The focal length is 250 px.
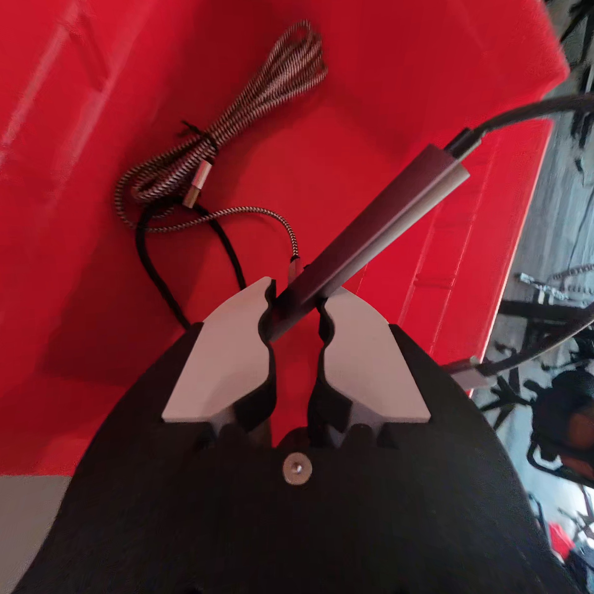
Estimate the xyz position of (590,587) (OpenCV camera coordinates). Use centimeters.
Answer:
(286.3, 283.6, 243.2)

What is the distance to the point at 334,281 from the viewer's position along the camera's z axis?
0.347 feet

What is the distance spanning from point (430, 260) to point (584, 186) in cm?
328.4

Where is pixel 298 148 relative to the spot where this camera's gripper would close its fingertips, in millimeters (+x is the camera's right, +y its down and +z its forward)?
(1, -104, 42)

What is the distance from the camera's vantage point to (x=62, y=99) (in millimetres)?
79

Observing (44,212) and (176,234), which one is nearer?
(44,212)

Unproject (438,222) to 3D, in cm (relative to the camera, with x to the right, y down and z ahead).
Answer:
(10.5, -5.5, 18.5)

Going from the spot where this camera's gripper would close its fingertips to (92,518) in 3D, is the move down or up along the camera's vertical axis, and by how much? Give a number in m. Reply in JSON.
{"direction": "down", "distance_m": 0.049}

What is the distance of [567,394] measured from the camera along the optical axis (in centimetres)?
130.6

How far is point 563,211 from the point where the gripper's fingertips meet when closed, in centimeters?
297.6

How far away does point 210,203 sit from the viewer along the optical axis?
6.39 inches

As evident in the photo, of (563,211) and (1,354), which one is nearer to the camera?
(1,354)

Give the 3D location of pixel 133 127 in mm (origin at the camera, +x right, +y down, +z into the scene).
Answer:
(-86, -90, 132)

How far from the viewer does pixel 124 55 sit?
0.324 ft

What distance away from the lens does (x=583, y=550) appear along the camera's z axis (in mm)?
2676

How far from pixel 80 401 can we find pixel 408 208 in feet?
0.577

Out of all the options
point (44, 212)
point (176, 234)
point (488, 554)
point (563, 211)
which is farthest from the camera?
point (563, 211)

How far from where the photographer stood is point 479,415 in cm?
6.4

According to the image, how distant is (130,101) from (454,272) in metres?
0.204

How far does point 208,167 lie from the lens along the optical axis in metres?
0.144

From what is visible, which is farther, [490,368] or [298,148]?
[298,148]

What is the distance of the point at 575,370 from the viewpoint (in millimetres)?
1419

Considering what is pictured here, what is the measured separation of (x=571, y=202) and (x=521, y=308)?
1.761 metres

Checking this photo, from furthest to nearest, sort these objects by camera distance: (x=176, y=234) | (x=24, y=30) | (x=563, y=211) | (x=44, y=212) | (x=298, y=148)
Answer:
(x=563, y=211) → (x=298, y=148) → (x=176, y=234) → (x=44, y=212) → (x=24, y=30)

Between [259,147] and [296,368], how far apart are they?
16.7 cm

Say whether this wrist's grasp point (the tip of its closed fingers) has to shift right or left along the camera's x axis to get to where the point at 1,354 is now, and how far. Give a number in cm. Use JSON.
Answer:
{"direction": "left", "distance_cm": 11.5}

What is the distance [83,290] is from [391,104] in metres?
0.252
